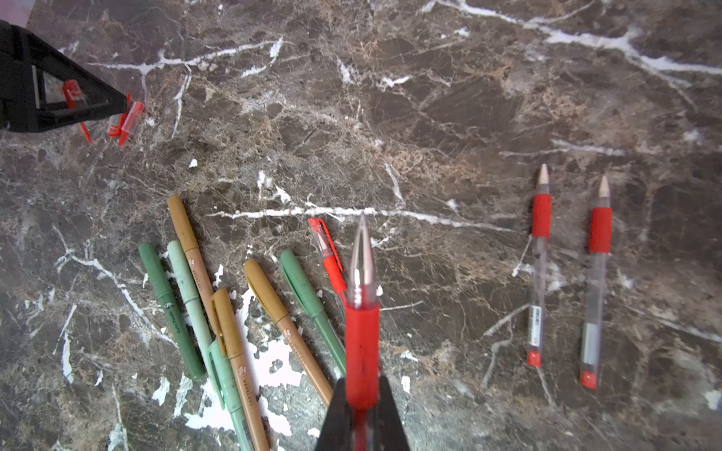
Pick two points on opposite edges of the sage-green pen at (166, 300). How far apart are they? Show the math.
Physical size: about 13.8 cm
Endpoints: (143, 242), (198, 379)
Size in pixels = sqrt((198 - 143)^2 + (379 - 242)^2) = 148 px
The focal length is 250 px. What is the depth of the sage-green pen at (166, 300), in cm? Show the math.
Depth = focal length * physical size / size in pixels = 250 * 13.8 / 148 = 23.3 cm
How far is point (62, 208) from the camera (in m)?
0.30
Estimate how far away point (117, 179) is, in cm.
29.1
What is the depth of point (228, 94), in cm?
27.1
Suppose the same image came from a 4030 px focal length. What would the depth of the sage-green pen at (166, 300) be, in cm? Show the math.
Depth = focal length * physical size / size in pixels = 4030 * 13.8 / 148 = 375.8 cm
